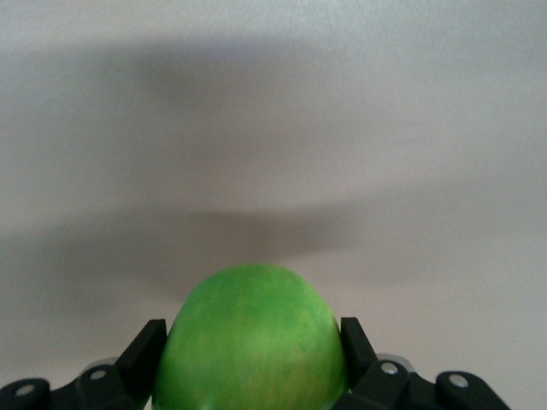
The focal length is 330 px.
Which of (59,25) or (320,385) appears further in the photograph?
(59,25)

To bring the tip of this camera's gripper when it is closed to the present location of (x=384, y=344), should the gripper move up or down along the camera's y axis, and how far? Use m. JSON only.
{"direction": "down", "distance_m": 0.060}

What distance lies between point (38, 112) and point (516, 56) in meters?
0.266

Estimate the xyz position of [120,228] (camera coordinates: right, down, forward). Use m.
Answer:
(-0.104, 0.015, 0.221)

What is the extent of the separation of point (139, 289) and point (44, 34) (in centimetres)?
17.0

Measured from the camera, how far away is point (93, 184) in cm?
20.6

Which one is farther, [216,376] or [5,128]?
[5,128]

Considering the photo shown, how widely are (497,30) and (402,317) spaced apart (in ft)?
0.680

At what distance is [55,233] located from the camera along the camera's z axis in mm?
221

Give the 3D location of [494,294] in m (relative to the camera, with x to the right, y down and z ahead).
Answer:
(0.174, 0.070, 0.260)

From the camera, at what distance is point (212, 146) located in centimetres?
19.7

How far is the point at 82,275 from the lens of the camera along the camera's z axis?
239 millimetres

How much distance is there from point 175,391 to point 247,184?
12.6 centimetres

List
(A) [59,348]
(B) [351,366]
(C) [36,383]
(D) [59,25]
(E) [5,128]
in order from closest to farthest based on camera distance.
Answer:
(C) [36,383] → (B) [351,366] → (D) [59,25] → (E) [5,128] → (A) [59,348]

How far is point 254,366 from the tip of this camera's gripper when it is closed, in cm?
5.5

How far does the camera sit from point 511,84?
0.185 m

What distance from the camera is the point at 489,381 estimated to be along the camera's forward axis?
1.026ft

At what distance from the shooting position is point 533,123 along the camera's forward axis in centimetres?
19.6

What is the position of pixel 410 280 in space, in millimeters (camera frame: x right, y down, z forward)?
(103, 56, 250)

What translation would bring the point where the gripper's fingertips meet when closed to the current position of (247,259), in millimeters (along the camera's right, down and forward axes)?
(-9, -22, 72)

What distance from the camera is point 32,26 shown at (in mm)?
165

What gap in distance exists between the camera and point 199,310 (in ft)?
0.415

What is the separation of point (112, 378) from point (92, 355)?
21.5 centimetres

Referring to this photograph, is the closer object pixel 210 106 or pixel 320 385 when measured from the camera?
pixel 320 385

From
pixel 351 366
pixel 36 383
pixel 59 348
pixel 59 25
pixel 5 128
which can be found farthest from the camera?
pixel 59 348

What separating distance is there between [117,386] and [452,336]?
0.276m

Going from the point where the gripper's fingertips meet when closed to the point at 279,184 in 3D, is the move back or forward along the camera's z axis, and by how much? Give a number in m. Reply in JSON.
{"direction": "forward", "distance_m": 0.046}
